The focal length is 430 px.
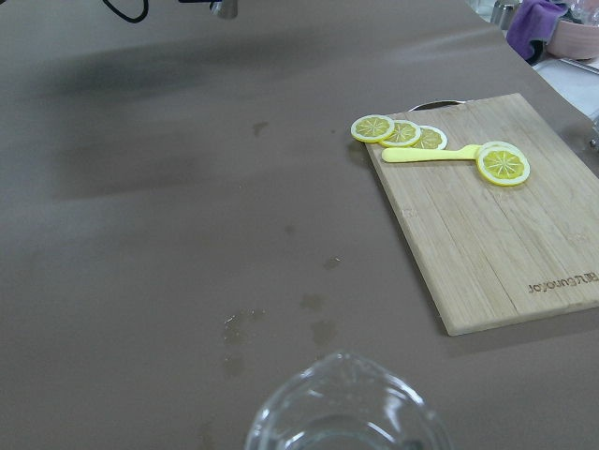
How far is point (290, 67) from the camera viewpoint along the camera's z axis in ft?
2.443

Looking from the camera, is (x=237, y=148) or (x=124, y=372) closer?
(x=124, y=372)

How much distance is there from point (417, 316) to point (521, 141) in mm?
291

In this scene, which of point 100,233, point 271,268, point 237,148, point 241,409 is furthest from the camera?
point 237,148

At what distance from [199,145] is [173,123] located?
0.076 m

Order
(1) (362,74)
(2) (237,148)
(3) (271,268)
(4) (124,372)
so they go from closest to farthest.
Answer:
(4) (124,372) → (3) (271,268) → (2) (237,148) → (1) (362,74)

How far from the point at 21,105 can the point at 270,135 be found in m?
0.439

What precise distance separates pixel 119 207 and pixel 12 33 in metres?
0.653

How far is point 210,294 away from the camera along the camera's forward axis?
0.452 m

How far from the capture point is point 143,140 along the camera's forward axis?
25.01 inches

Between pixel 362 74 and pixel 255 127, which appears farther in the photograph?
pixel 362 74

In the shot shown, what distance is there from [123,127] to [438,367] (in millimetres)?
553

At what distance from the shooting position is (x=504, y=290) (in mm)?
414

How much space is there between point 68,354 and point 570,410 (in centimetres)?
45.2

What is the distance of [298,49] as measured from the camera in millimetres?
788

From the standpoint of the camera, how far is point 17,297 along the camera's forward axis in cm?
46.5

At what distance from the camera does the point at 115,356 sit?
41.3 cm

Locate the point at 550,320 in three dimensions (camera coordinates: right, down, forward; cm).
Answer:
(23.7, 9.1, 40.9)

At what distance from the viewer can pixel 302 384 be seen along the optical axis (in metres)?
0.386

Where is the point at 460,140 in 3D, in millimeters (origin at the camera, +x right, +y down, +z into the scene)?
(207, -109, 562)

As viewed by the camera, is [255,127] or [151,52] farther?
[151,52]

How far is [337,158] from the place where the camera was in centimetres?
58.2

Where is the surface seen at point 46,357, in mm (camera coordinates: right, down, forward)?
(-246, 129, 417)
